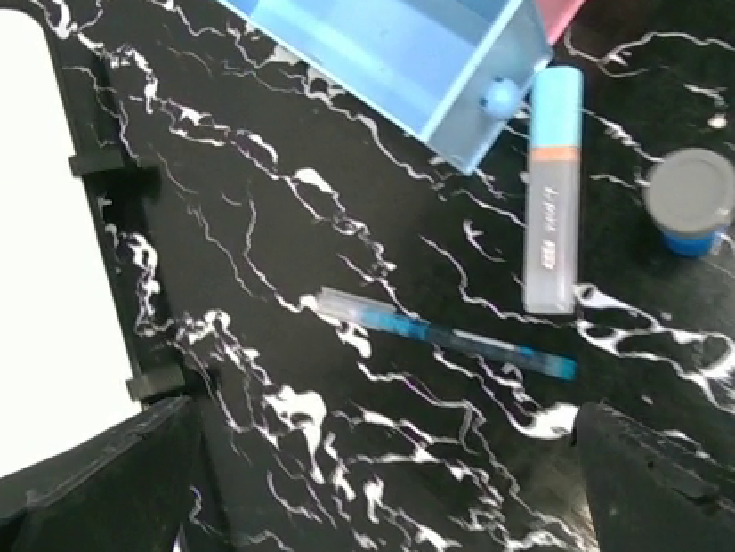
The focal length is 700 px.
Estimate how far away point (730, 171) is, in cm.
25.4
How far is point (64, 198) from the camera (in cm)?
42.1
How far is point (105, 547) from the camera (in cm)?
10.3
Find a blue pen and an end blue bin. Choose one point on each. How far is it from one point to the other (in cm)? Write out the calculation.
Blue pen: at (344, 307), depth ~ 37.2 cm
End blue bin: at (431, 36), depth ~ 36.4 cm
Offset across the image ~ 15.0 cm
Depth offset = 37.2 - 36.4 = 0.8 cm
Straight-line distance = sqrt(offset across the image**2 + depth offset**2) = sqrt(15.0**2 + 0.8**2) = 15.0 cm
